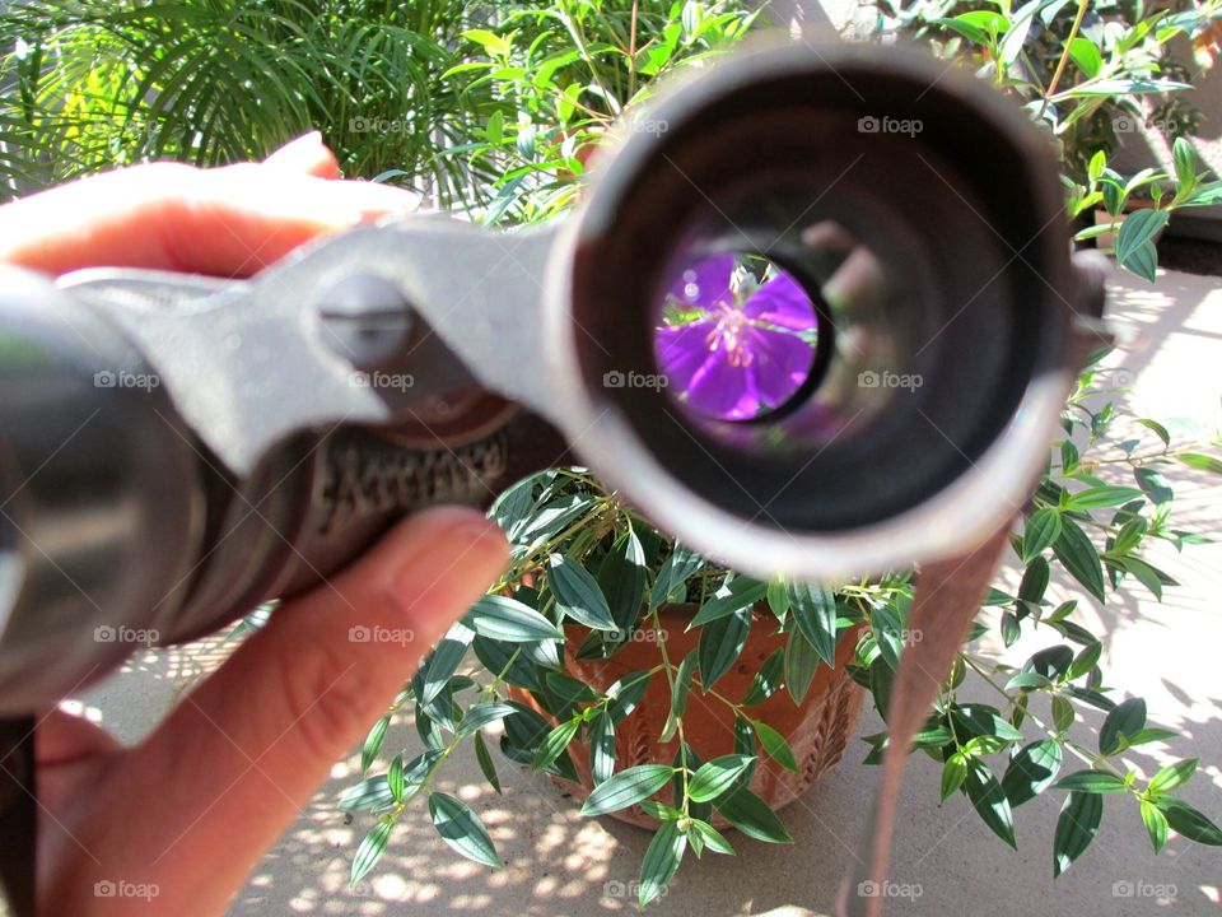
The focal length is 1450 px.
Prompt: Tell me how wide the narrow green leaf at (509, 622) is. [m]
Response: 0.029 m

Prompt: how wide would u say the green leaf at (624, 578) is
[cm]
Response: 3.3 cm

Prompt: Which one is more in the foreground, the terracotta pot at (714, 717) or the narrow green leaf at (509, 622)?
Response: The narrow green leaf

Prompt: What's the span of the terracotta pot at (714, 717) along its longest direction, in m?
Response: 0.283 m

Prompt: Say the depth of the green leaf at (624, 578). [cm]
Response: 103.4 cm

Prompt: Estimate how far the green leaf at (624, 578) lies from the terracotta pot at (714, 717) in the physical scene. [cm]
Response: 20.6 cm

